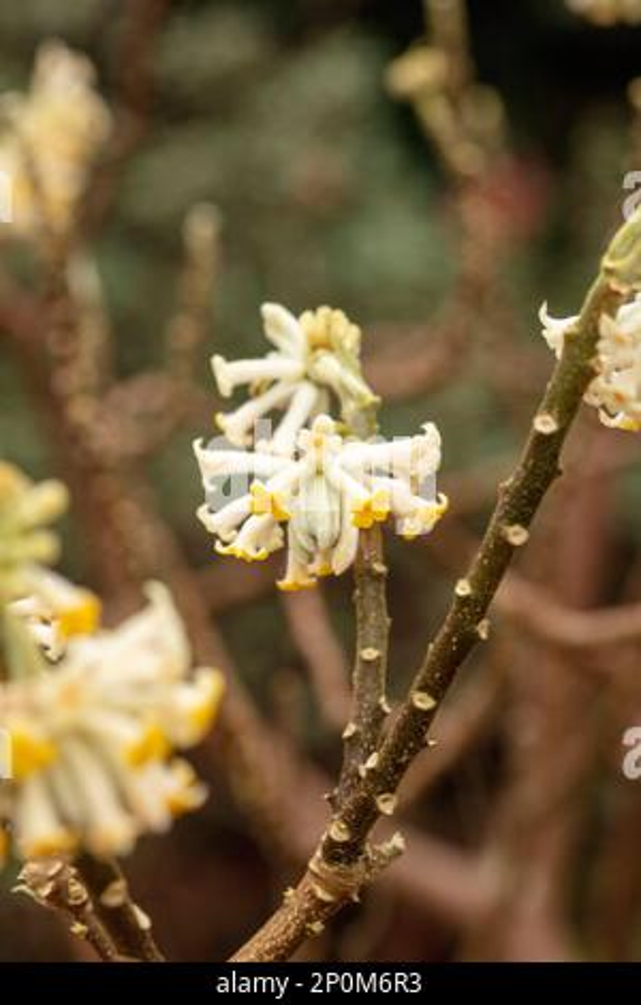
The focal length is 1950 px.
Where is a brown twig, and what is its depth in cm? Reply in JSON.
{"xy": [454, 629], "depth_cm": 30.9}
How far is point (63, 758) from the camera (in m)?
0.257
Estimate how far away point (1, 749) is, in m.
0.257
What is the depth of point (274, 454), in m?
0.336
